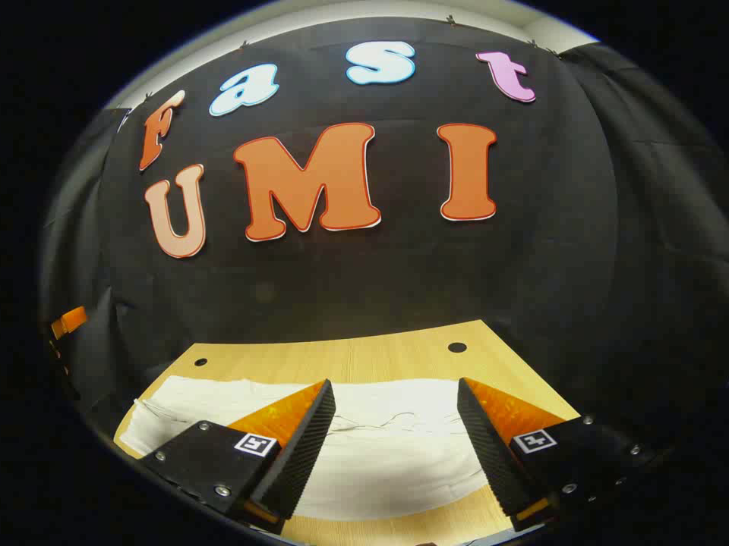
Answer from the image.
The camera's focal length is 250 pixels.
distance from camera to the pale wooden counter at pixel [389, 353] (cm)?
I'd say 67.0 cm.
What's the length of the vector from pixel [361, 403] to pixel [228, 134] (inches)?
Roughly 31.1 in in a straight line.
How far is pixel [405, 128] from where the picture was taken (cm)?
Depth: 48.8 cm.
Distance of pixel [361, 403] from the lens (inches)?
The camera is 17.6 in from pixel [361, 403].
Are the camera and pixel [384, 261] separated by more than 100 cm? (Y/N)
N
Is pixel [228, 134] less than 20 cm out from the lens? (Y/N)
N
